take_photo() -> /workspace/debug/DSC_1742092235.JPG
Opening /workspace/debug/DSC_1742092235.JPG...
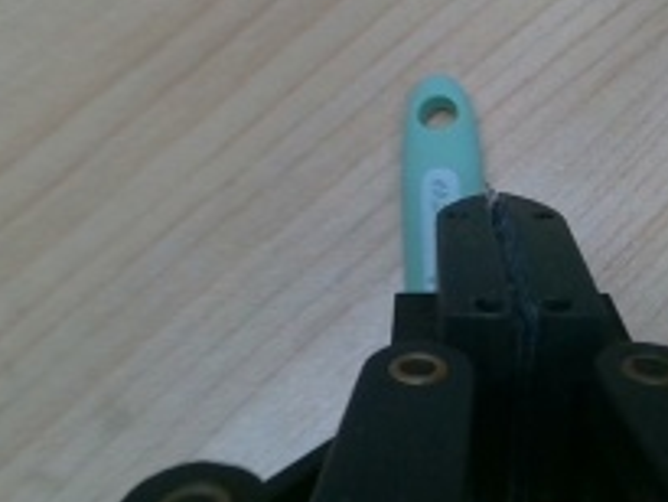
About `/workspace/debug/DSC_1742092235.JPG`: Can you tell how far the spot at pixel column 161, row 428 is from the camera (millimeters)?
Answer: 135 mm
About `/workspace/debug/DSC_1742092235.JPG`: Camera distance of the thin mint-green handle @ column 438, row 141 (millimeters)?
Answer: 132 mm
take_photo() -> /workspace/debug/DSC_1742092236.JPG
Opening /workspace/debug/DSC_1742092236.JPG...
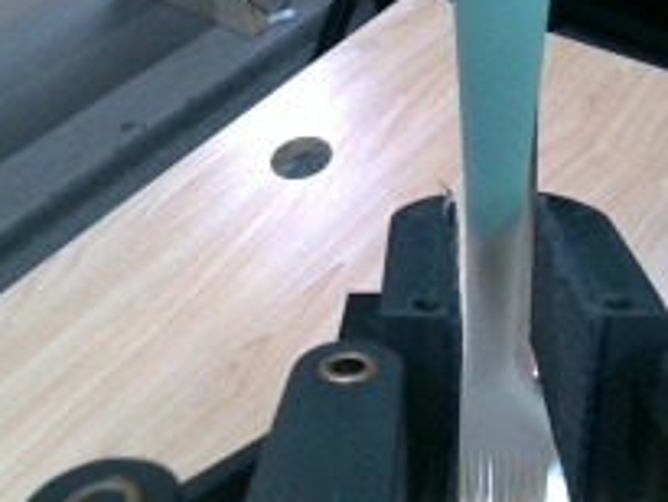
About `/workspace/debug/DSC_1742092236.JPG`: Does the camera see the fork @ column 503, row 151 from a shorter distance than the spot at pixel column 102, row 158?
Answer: yes
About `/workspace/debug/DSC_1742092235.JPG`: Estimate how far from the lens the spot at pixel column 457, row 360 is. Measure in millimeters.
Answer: 73 mm
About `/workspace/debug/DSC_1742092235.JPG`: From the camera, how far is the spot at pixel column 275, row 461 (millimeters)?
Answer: 129 mm
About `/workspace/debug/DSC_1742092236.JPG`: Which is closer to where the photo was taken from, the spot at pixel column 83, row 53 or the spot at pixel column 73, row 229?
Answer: the spot at pixel column 73, row 229
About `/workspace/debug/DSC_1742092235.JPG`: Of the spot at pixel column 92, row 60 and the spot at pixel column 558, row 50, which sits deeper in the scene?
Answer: the spot at pixel column 92, row 60
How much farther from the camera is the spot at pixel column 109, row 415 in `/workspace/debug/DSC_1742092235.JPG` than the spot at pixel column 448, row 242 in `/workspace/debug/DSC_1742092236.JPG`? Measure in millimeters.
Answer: 46 mm
